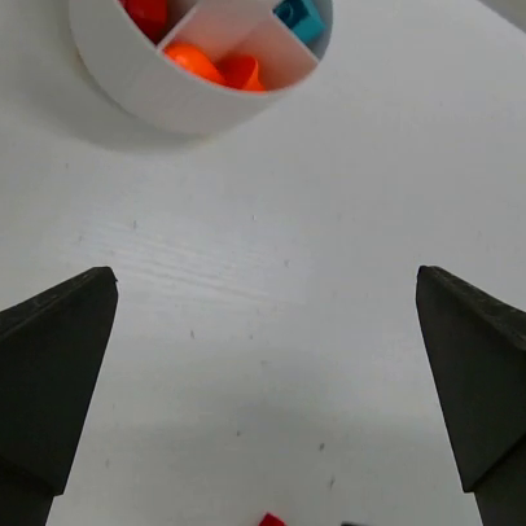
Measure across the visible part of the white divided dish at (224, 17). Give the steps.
True span ≈ 15.7 cm
Edges: (70, 19), (331, 19)
Span in the image = 331 - 70 = 261 px
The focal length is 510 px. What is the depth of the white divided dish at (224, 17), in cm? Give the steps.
Depth = focal length × true span / span in the image = 510 × 15.7 / 261 = 30.7 cm
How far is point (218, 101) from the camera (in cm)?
28.2
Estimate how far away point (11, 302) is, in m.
0.278
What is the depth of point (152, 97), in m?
0.289
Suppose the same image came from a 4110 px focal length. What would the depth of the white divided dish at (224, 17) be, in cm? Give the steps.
Depth = focal length × true span / span in the image = 4110 × 15.7 / 261 = 247.2 cm
